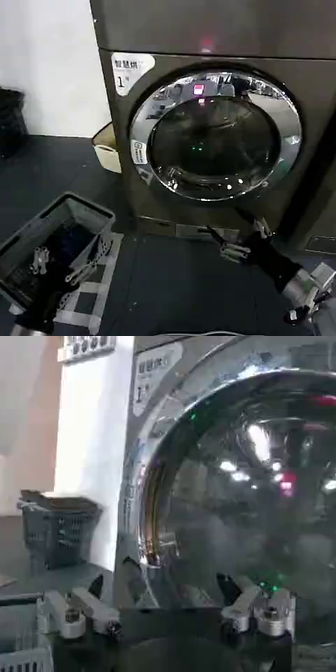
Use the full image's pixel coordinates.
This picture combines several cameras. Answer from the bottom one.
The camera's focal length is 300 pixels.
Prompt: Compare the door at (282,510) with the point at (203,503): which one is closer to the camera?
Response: the door at (282,510)

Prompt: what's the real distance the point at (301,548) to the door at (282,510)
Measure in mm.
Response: 64 millimetres

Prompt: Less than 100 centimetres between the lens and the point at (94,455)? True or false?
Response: false

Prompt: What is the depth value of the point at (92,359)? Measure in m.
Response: 1.988 metres

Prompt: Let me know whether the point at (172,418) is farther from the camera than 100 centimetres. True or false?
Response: false

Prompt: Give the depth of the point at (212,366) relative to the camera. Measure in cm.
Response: 49.2 centimetres

